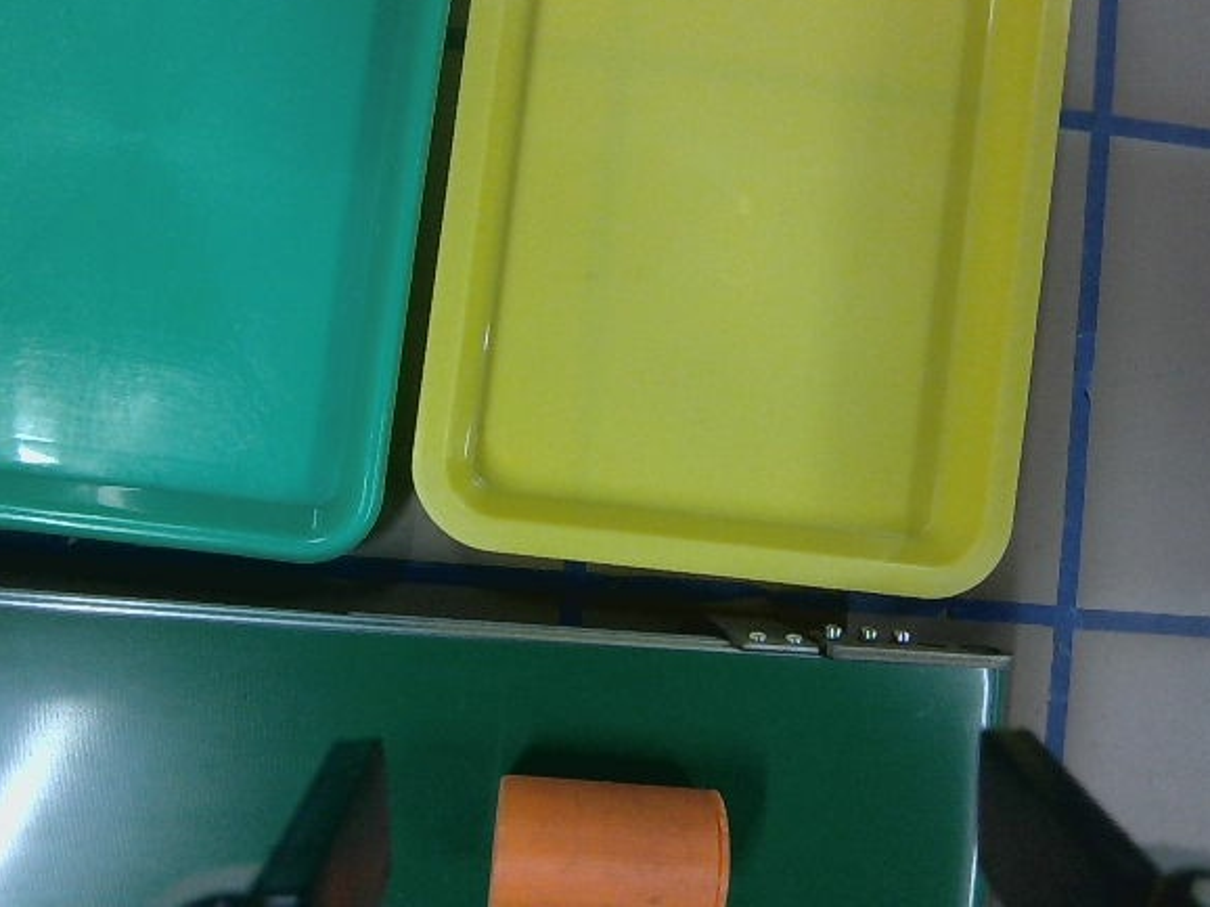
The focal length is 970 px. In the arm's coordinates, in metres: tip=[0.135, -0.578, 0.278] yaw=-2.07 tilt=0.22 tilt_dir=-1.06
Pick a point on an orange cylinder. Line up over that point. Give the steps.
Orange cylinder: at (578, 843)
Spot straight below the gripper: (560, 581)
Error right in the image ≈ -0.001 m
Error up in the image ≈ -0.085 m
Image right, in the arm's axes = (cos(yaw), sin(yaw)) = (cos(-2.07), sin(-2.07)) = (-0.479, -0.878)
Image up, in the arm's axes = (-sin(yaw), cos(yaw)) = (0.878, -0.479)
Move = error right · image right + error up · image up = -0.001 · (-0.479, -0.878) + (-0.085) · (0.878, -0.479) = (-0.074, 0.042) m
Target = tip + move = (0.135, -0.578) + (-0.074, 0.042) = (0.061, -0.536) m
Length of the move = √((-0.074)² + 0.042²) = 0.085 m
Lined up to begin with (within 0.02 m)? 0.085 ≥ 0.02, so no
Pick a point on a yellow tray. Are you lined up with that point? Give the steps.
Yellow tray: at (746, 235)
Spot straight below the gripper: (560, 581)
Error right in the image ≈ 0.088 m
Error up in the image ≈ 0.155 m
Image right, in the arm's axes = (cos(yaw), sin(yaw)) = (cos(-2.07), sin(-2.07)) = (-0.479, -0.878)
Image up, in the arm's axes = (-sin(yaw), cos(yaw)) = (0.878, -0.479)
Move = error right · image right + error up · image up = 0.088 · (-0.479, -0.878) + 0.155 · (0.878, -0.479) = (0.094, -0.152) m
Target = tip + move = (0.135, -0.578) + (0.094, -0.152) = (0.229, -0.730) m
Length of the move = √(0.094² + (-0.152)²) = 0.179 m
Lined up (within 0.02 m)? 0.179 ≥ 0.02, so no
